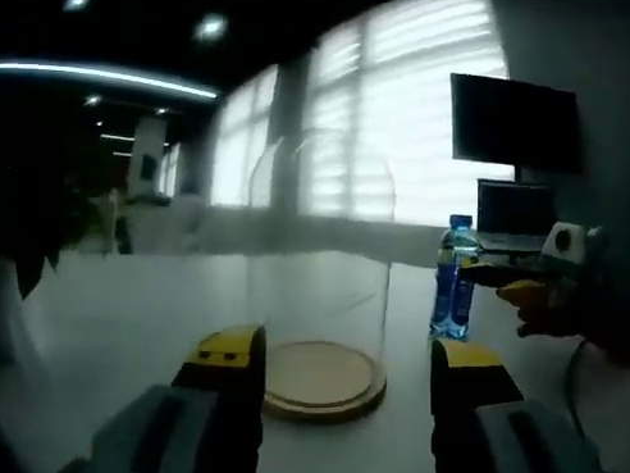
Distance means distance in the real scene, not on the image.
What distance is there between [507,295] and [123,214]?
136.2 centimetres

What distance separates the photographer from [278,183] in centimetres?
24.6

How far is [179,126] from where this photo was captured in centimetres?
465.9

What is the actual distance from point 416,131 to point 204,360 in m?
1.80

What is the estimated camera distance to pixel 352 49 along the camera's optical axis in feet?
6.64

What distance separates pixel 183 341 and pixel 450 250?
438mm

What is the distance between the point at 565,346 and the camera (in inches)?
10.91

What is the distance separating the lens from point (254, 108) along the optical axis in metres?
3.23

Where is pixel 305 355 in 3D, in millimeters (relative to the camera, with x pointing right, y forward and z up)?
(-16, 328, -154)

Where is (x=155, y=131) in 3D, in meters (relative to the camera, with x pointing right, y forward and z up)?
(-3.137, 4.260, 1.909)

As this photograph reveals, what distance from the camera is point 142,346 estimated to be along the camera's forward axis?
301 mm

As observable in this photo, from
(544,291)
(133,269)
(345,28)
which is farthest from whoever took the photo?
(345,28)

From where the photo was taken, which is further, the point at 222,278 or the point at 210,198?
the point at 210,198

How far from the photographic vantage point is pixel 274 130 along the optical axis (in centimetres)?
282.5

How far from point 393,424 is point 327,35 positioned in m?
3.09

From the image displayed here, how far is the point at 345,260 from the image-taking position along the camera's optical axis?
26.6 centimetres

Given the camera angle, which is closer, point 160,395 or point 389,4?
point 160,395

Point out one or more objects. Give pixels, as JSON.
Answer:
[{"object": "clear glass dome cover", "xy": [319, 267]}, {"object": "white bench", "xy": [128, 331]}]
